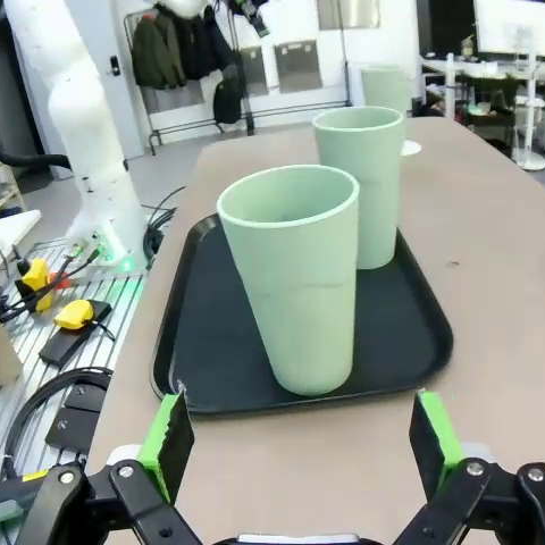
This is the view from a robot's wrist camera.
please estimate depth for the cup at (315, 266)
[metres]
Roughly 0.23 m.
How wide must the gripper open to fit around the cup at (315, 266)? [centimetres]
Roughly 7 cm.
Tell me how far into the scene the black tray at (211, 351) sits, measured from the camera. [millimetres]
The black tray at (211, 351) sits about 372 mm away.
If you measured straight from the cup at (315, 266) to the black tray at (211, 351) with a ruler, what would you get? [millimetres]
My estimate is 179 mm.
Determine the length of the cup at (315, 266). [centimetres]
It measures roughly 17 cm.
